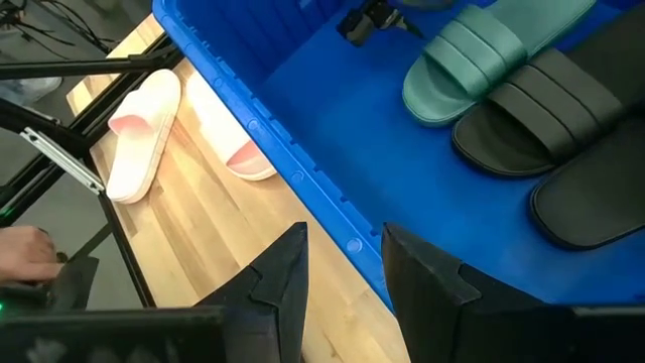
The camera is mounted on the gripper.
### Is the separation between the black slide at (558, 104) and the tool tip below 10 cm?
No.

